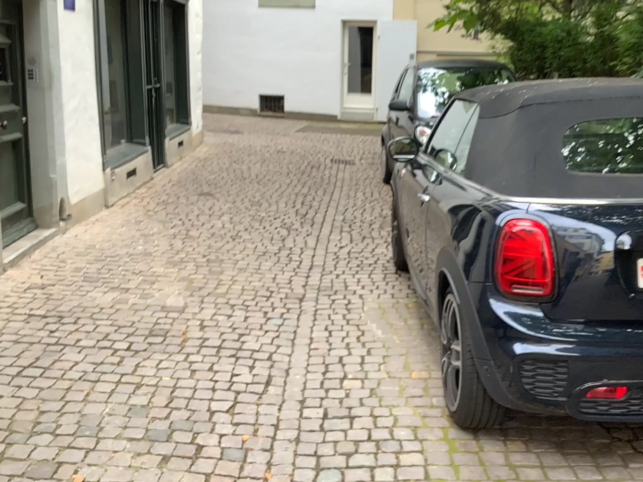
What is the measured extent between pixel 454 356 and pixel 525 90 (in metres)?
1.16

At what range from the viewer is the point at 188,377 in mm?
3559

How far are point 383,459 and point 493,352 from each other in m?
0.58

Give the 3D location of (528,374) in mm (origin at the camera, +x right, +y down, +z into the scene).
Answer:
(743, 475, 2693)

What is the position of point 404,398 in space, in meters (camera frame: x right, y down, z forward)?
(0.37, 0.71, 3.39)

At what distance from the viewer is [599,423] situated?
3.03m

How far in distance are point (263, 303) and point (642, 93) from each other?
2573 millimetres

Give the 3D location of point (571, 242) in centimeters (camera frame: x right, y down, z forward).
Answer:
(88, 1, 264)

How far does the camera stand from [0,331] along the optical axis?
13.1 feet

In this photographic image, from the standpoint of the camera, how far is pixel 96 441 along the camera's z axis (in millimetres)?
2944

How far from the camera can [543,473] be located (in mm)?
2772

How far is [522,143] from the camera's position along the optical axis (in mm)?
3140

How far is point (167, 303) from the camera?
15.1 ft

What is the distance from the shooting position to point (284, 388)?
138 inches

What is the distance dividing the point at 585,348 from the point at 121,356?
2219mm

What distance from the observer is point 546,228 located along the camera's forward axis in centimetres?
266
